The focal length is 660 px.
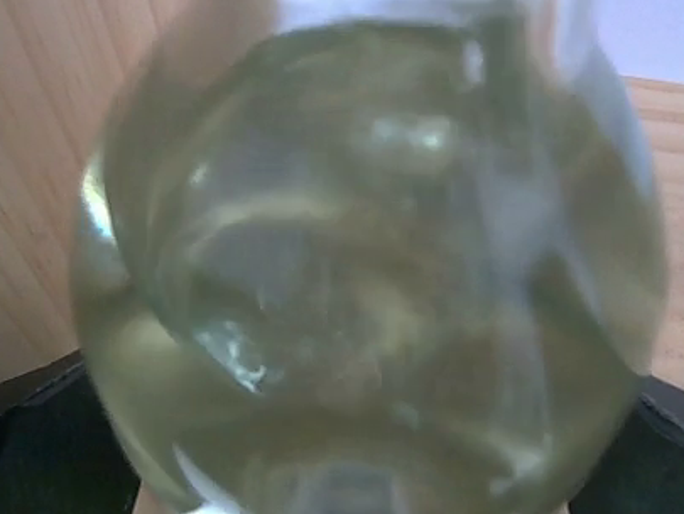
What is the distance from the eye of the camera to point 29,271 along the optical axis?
0.432 feet

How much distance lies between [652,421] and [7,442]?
88 millimetres

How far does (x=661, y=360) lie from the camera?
0.181m

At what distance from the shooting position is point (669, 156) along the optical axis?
0.223 meters

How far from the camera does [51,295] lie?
0.141 meters

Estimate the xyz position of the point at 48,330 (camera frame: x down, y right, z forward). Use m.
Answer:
(0.016, -0.062, 0.143)

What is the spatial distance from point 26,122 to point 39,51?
1.3 cm

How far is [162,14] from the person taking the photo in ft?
0.588

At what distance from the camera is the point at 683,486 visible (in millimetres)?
79

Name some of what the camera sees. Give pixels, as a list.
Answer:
- clear glass bottle (365, 274)

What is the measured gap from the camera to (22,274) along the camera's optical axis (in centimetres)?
12.9

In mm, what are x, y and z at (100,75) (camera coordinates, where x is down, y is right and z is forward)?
(-40, -53, 147)

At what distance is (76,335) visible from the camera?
0.515ft

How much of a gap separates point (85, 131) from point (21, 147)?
0.99 inches
